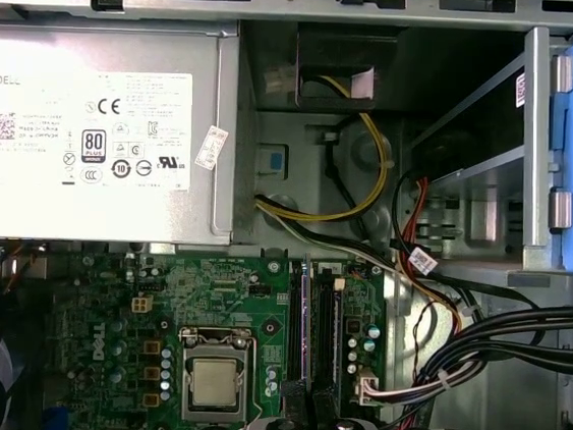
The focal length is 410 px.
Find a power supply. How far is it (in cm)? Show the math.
Location: (92, 133)
Edges: (92, 239), (99, 23)
Size in pixels = √((99 − 92)² + (239 − 23)²) = 216 px
Real size ≈ 7.8 cm
Distance from the camera = focal length × real size ÷ size in pixels = 410 × 7.8 ÷ 216 = 14.8 cm
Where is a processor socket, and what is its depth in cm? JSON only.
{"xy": [213, 384], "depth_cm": 27.9}
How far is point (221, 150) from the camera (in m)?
0.15
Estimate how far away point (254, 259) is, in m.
0.29
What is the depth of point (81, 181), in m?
0.15
